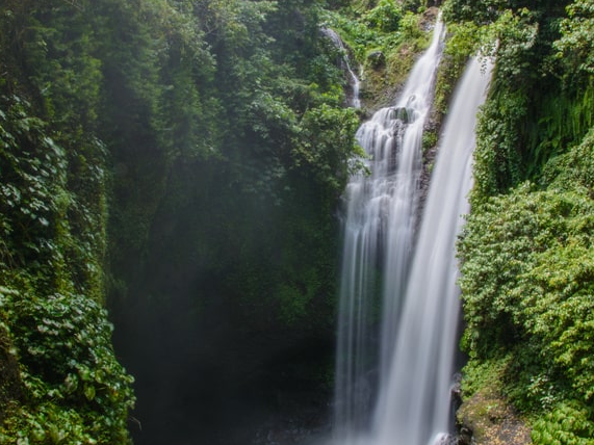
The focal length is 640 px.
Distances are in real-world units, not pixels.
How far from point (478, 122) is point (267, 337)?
277 inches

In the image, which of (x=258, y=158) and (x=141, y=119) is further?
(x=258, y=158)

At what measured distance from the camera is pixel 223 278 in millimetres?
14348

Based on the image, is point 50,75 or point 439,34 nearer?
point 50,75

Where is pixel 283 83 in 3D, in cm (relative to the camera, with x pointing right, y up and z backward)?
(-31, 317, -1442)

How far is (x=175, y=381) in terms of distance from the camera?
15.6m

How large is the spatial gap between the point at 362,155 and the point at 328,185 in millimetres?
1326

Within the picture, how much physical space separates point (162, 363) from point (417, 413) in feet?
19.2

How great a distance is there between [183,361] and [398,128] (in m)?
8.05

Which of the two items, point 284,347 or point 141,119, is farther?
point 284,347

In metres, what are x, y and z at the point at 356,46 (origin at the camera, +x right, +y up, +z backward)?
(2.01, 5.99, -21.35)

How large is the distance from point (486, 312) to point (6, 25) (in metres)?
7.88

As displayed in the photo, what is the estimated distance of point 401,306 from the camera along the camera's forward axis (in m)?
14.9

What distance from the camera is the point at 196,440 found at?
15471 millimetres

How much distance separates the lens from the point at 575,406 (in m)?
7.91

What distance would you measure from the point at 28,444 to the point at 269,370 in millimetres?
11898

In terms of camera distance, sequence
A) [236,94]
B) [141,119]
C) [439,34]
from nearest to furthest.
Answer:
[141,119], [236,94], [439,34]

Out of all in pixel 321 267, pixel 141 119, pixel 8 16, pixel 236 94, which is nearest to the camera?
pixel 8 16

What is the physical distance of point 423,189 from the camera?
1573 cm

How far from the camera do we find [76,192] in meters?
8.67

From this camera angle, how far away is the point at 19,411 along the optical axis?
4.88 metres

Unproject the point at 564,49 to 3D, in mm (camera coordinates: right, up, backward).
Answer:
(4978, 3226, -11641)

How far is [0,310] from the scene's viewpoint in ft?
16.8
